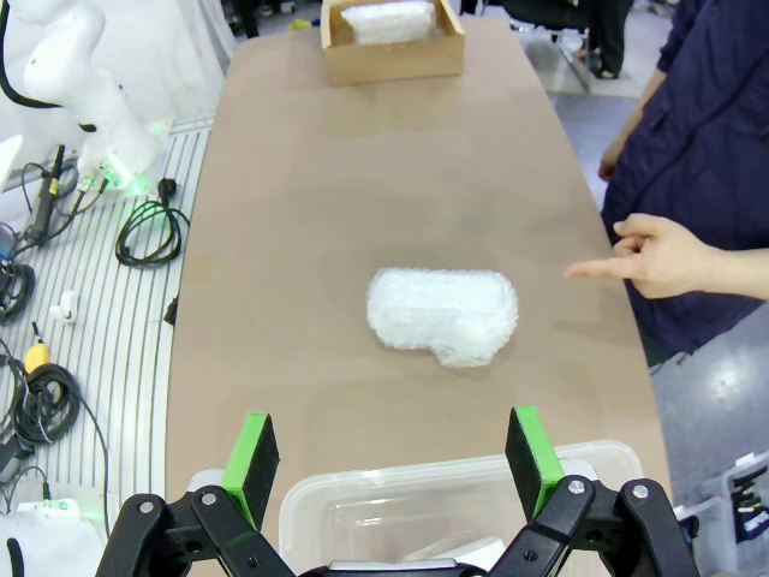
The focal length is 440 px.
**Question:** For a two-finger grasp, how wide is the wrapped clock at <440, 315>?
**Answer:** around 10.6 centimetres

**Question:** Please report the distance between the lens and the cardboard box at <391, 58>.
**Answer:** around 67.1 centimetres

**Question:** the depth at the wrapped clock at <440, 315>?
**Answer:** around 43.7 centimetres

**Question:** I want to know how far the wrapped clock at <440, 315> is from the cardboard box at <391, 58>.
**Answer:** around 48.8 centimetres

